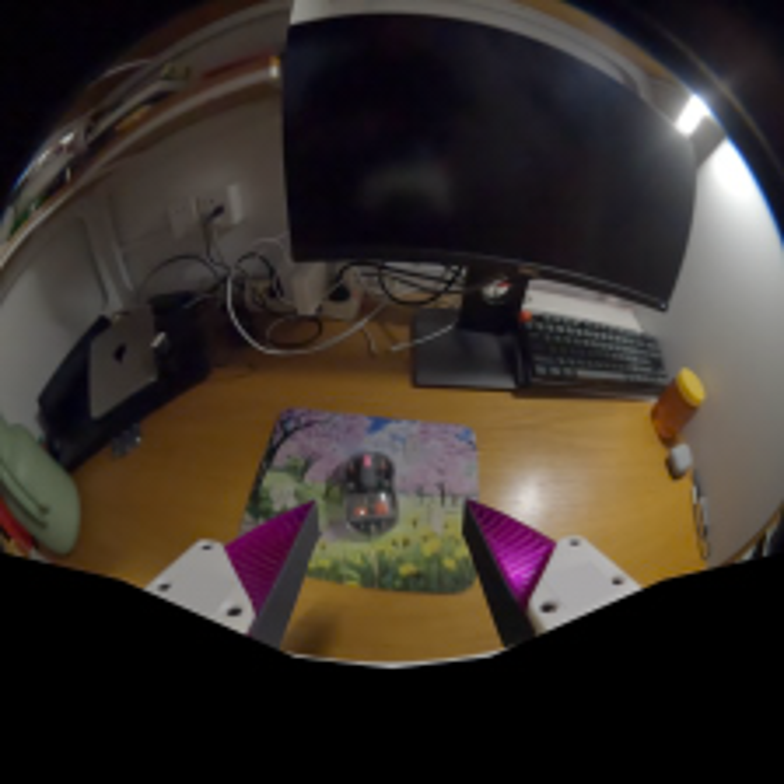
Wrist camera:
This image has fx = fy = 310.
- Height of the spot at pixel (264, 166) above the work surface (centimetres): 28.3
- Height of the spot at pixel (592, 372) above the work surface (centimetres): 5.1
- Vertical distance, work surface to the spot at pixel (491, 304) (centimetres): 7.2
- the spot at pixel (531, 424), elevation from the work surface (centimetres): 0.0
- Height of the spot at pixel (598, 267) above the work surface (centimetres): 21.3
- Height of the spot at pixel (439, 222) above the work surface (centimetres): 23.2
